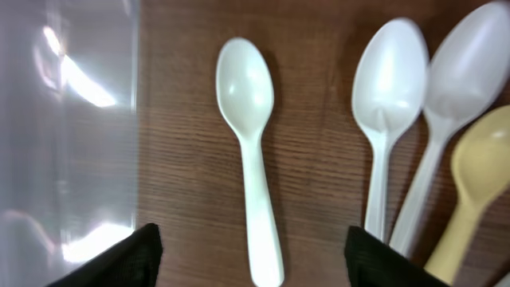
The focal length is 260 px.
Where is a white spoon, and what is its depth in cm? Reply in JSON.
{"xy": [390, 79], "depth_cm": 14.5}
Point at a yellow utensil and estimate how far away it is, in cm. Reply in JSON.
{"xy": [480, 159], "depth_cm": 14.8}
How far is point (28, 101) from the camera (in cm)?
17.6
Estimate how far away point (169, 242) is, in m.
0.18
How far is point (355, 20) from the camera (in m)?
0.15
